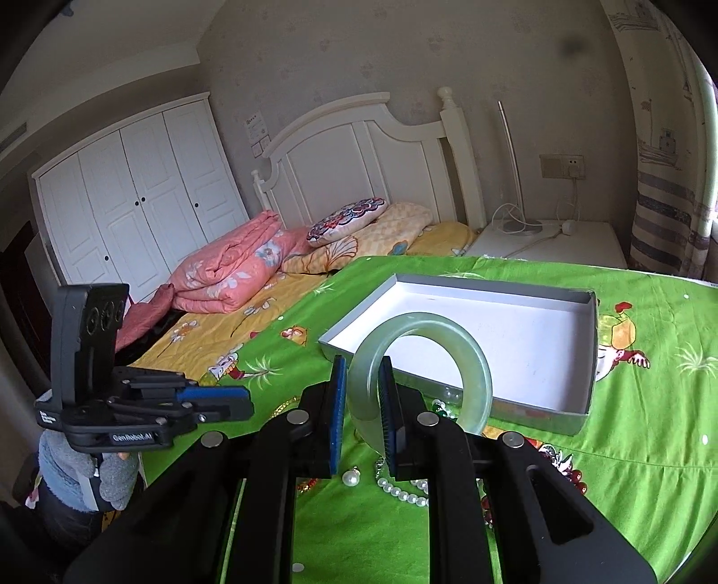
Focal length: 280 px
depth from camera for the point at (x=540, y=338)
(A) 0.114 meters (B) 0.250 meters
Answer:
(B) 0.250 meters
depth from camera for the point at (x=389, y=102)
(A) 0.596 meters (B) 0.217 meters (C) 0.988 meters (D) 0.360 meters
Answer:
(C) 0.988 meters
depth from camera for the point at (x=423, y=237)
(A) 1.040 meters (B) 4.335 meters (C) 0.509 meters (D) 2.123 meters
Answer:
(A) 1.040 meters
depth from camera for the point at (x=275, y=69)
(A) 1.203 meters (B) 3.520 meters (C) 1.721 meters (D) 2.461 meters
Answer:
(A) 1.203 meters
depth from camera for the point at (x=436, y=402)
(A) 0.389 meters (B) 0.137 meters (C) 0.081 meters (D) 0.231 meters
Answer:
(D) 0.231 meters
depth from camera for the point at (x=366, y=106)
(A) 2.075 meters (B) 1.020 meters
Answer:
(B) 1.020 meters
